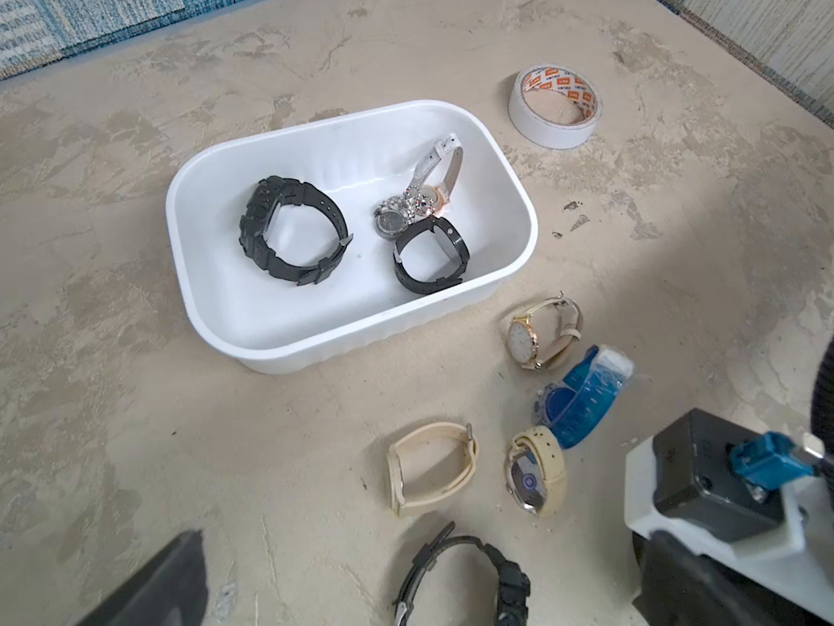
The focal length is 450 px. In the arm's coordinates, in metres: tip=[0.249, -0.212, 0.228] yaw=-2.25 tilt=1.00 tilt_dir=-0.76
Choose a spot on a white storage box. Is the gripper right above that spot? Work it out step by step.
White storage box: at (276, 324)
Spot straight below the gripper: (390, 564)
Error right in the image ≈ -0.088 m
Error up in the image ≈ 0.145 m
Image right, in the arm's axes = (cos(yaw), sin(yaw)) = (cos(-2.25), sin(-2.25)) = (-0.628, -0.778)
Image up, in the arm's axes = (-sin(yaw), cos(yaw)) = (0.778, -0.628)
Move = error right * image right + error up * image up = -0.088 * (-0.628, -0.778) + 0.145 * (0.778, -0.628) = (0.168, -0.023) m
Goal = tip + move = (0.249, -0.212) + (0.168, -0.023) = (0.417, -0.235) m
Distance to move = sqrt(0.168^2 + (-0.023)^2) = 0.170 m
Lined up (within 0.02 m)? 0.170 >= 0.02, so no
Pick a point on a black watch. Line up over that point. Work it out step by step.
Black watch: at (450, 240)
Spot straight below the gripper: (390, 564)
Error right in the image ≈ 0.040 m
Error up in the image ≈ 0.208 m
Image right, in the arm's axes = (cos(yaw), sin(yaw)) = (cos(-2.25), sin(-2.25)) = (-0.628, -0.778)
Image up, in the arm's axes = (-sin(yaw), cos(yaw)) = (0.778, -0.628)
Move = error right * image right + error up * image up = 0.040 * (-0.628, -0.778) + 0.208 * (0.778, -0.628) = (0.137, -0.162) m
Goal = tip + move = (0.249, -0.212) + (0.137, -0.162) = (0.386, -0.374) m
Distance to move = sqrt(0.137^2 + (-0.162)^2) = 0.212 m
Lined up before moving (within 0.02 m)? 0.212 >= 0.02, so no
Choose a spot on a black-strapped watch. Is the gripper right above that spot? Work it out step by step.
Black-strapped watch: at (276, 193)
Spot straight below the gripper: (390, 564)
Error right in the image ≈ -0.093 m
Error up in the image ≈ 0.224 m
Image right, in the arm's axes = (cos(yaw), sin(yaw)) = (cos(-2.25), sin(-2.25)) = (-0.628, -0.778)
Image up, in the arm's axes = (-sin(yaw), cos(yaw)) = (0.778, -0.628)
Move = error right * image right + error up * image up = -0.093 * (-0.628, -0.778) + 0.224 * (0.778, -0.628) = (0.233, -0.068) m
Goal = tip + move = (0.249, -0.212) + (0.233, -0.068) = (0.482, -0.280) m
Distance to move = sqrt(0.233^2 + (-0.068)^2) = 0.243 m
Lined up (within 0.02 m)? 0.243 >= 0.02, so no
